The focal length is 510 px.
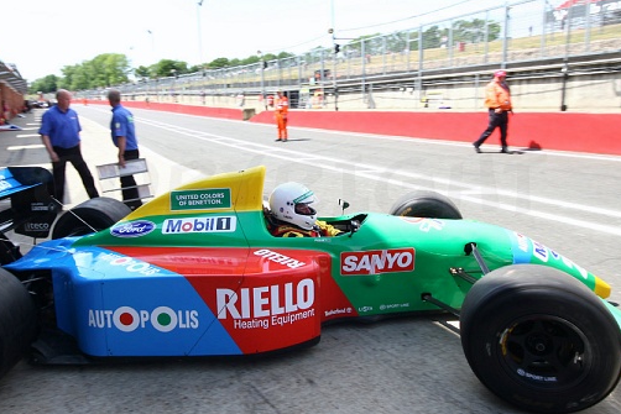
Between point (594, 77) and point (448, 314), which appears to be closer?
point (448, 314)

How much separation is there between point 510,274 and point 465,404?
2.32ft

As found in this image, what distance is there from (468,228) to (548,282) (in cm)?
112

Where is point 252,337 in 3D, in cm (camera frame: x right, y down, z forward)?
(-35, 78, 305)

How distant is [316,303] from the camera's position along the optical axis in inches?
125

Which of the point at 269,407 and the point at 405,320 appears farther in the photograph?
the point at 405,320

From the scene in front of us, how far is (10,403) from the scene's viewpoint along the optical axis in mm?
2783

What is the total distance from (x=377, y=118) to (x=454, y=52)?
12.4ft

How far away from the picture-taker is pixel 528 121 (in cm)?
1237

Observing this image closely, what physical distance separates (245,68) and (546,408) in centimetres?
3938

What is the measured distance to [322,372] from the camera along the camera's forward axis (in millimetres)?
3023

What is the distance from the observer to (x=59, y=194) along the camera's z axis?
7514mm

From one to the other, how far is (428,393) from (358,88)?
23762 millimetres

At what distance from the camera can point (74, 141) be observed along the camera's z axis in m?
7.19

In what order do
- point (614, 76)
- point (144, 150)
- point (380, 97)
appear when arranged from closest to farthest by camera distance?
point (614, 76) → point (144, 150) → point (380, 97)

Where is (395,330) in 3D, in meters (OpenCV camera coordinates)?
(0.57, 0.83, 3.49)

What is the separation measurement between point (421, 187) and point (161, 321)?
19.6 feet

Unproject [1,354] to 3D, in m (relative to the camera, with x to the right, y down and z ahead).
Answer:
(-1.69, 0.81, 2.76)

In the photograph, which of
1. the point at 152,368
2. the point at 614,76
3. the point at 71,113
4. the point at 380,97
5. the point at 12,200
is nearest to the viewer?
the point at 152,368

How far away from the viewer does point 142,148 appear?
1731 centimetres

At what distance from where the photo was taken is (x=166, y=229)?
11.5 feet

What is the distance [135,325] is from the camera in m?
3.03

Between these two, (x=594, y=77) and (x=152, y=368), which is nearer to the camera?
(x=152, y=368)
